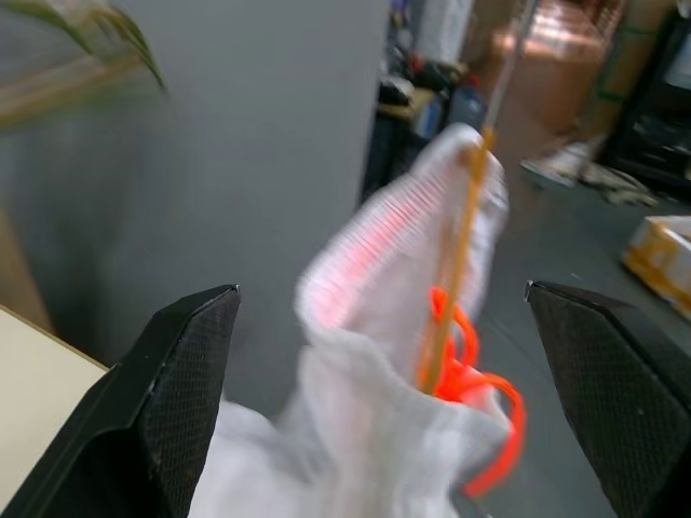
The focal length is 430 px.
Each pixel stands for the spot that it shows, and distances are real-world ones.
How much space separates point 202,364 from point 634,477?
0.07 metres

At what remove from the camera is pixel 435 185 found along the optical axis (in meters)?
0.20

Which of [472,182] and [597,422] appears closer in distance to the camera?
[597,422]

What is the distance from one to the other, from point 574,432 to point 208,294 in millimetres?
81

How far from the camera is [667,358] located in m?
0.07

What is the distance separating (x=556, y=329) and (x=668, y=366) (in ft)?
0.09

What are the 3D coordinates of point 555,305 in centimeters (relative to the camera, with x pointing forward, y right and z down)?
(9.3, 4.8, 1.1)

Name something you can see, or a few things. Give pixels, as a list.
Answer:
- orange-red cord (481, 377)
- wire hanger (461, 244)

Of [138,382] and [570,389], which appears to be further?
[570,389]

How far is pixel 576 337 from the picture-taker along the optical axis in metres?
0.09

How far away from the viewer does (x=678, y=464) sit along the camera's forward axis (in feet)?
0.20

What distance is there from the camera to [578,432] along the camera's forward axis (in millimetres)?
83

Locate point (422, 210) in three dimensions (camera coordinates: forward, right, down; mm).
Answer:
(196, 38, -22)

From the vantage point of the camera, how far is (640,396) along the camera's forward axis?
0.07 metres

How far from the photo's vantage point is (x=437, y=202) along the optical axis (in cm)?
19.7

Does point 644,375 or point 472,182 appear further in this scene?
point 472,182

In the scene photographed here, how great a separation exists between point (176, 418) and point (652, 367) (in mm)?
75

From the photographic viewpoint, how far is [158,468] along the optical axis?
6.1 centimetres
